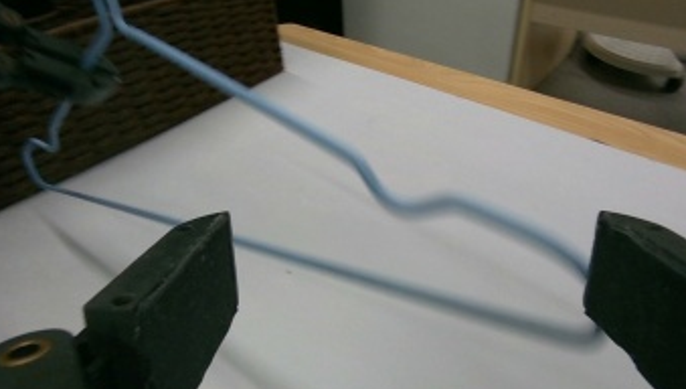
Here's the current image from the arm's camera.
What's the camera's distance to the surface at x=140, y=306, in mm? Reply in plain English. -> Estimated at 63 mm.
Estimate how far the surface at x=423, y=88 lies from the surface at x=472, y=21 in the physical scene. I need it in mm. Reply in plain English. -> Roughly 1103 mm in a straight line.
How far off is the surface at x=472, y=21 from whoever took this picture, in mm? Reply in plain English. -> It's 1448 mm away.
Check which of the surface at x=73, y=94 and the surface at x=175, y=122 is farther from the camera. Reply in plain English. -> My answer is the surface at x=175, y=122.
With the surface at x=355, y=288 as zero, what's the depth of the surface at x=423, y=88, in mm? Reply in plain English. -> Around 204 mm, I think.
